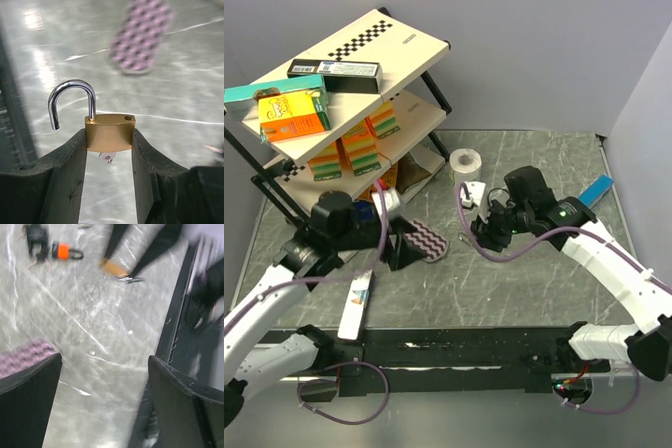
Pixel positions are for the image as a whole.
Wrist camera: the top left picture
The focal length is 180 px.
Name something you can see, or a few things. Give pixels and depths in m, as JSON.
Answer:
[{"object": "brass padlock", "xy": [109, 131], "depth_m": 0.133}]

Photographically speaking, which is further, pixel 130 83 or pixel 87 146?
pixel 130 83

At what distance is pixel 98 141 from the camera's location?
13.7 cm

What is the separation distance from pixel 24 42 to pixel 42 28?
0.043m

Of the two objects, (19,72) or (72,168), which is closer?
(72,168)

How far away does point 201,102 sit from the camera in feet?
1.202

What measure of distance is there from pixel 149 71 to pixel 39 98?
0.221 m

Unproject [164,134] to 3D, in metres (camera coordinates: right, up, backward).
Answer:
(0.105, -0.044, -0.366)

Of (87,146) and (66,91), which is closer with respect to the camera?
(87,146)

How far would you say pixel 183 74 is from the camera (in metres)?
0.362

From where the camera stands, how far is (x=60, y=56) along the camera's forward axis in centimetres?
35.3

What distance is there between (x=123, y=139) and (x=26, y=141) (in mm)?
284

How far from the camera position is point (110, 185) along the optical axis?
0.367 metres

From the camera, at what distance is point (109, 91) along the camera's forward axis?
0.359m

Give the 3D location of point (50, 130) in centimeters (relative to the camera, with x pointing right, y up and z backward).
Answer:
(-12.0, -3.6, -35.8)

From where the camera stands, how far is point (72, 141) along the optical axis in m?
0.113

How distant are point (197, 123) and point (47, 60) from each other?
0.321 meters

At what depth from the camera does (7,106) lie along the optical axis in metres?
0.355
